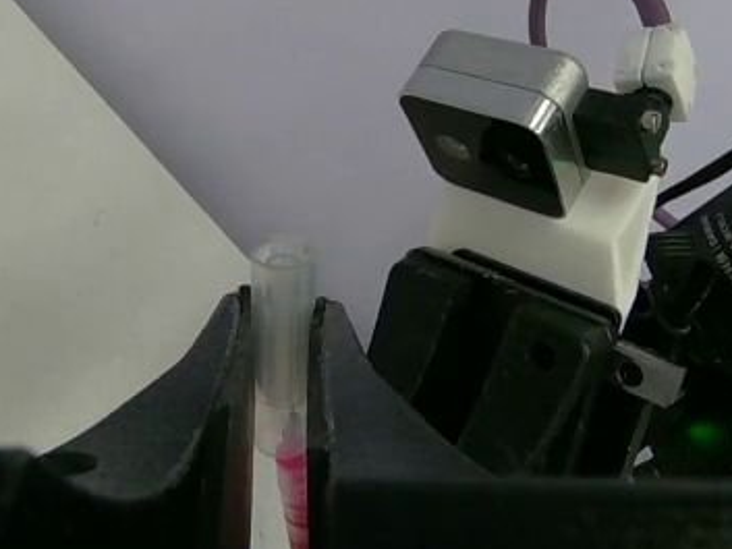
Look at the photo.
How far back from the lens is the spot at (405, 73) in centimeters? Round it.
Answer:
around 72 cm
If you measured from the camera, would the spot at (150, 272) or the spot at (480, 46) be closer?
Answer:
the spot at (480, 46)
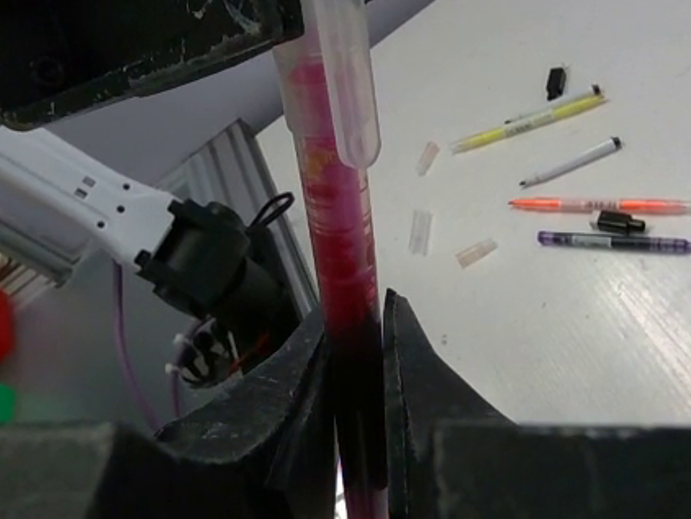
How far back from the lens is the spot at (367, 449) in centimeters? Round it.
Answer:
around 12 cm
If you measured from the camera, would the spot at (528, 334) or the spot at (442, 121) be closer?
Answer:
the spot at (528, 334)
